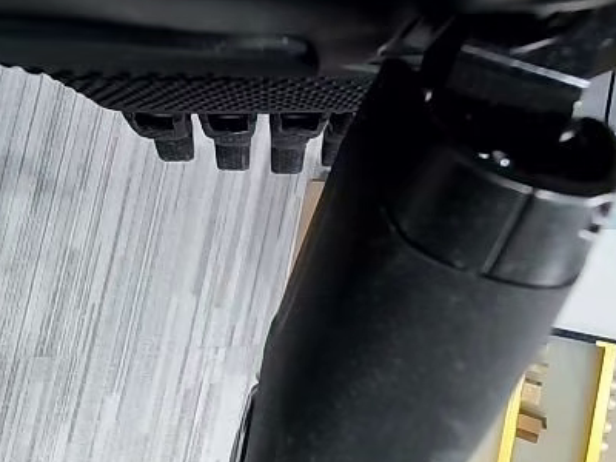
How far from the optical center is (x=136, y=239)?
2.993 ft

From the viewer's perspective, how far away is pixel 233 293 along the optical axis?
4.111ft

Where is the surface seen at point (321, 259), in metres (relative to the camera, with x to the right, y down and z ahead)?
(0.002, 0.004, 0.069)

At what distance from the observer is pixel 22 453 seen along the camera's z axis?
77.7cm

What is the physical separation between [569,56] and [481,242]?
25 mm

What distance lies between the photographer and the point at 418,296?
0.06 metres

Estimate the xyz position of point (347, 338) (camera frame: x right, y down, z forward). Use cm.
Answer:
(0.5, 1.5, 6.7)

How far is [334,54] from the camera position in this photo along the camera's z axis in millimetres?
64

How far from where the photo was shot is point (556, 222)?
5.7 cm

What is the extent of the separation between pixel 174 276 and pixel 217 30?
1.02m

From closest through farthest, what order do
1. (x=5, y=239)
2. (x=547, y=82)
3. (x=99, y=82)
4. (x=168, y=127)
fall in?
(x=547, y=82), (x=99, y=82), (x=168, y=127), (x=5, y=239)

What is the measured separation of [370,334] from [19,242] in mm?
782

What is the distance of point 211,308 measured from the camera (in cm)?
118.2

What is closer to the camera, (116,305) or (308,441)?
(308,441)

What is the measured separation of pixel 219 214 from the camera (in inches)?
44.84

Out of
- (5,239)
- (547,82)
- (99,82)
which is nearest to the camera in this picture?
(547,82)

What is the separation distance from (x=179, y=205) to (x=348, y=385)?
38.64 inches

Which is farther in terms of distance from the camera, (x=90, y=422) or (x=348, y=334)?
(x=90, y=422)

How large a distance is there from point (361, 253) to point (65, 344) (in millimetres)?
886

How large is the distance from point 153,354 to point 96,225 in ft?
1.13

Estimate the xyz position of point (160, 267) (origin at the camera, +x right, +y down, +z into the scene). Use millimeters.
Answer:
(-314, 79, 988)

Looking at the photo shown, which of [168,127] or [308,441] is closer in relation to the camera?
[308,441]

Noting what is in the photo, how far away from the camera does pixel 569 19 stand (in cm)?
5.7
